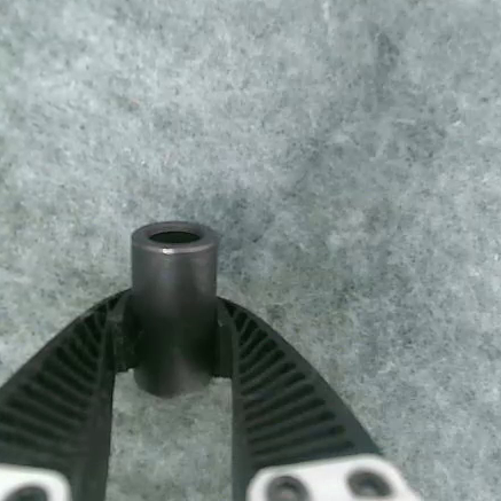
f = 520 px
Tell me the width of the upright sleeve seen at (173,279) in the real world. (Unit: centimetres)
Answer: The real-world width of the upright sleeve seen at (173,279) is close to 1.9 cm.
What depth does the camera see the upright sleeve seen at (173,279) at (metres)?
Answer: The distance between the lens and the upright sleeve seen at (173,279) is 0.109 m.
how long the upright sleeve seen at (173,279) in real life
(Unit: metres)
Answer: Taking its longest dimension, the upright sleeve seen at (173,279) measures about 0.039 m.
